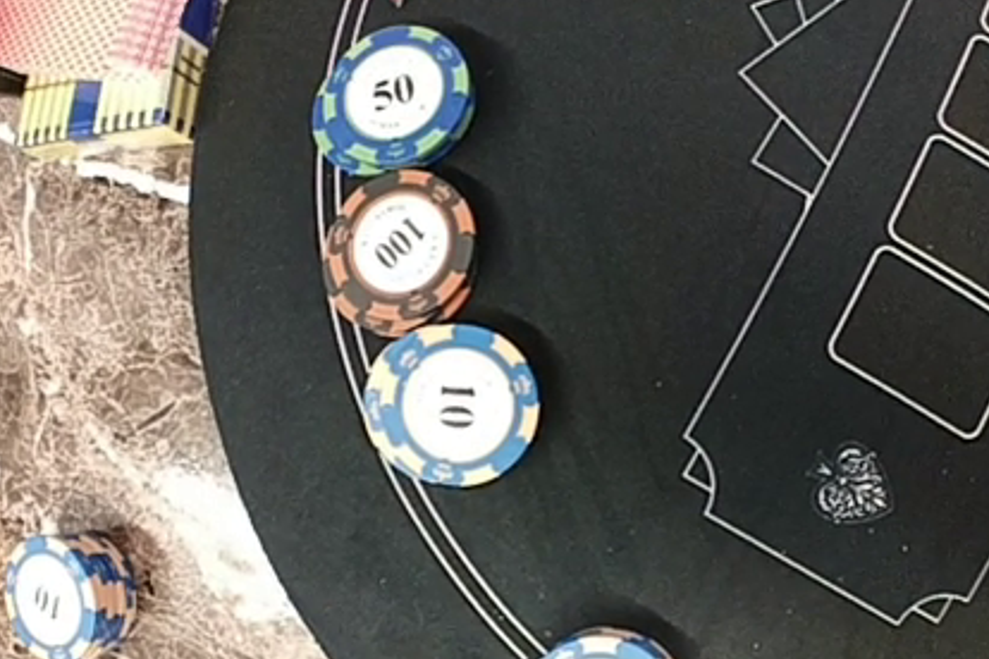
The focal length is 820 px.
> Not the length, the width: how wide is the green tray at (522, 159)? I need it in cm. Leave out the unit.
Not in view.
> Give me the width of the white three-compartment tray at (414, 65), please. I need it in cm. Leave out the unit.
No white three-compartment tray in this image.
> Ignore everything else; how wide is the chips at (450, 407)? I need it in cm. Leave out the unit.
4.6
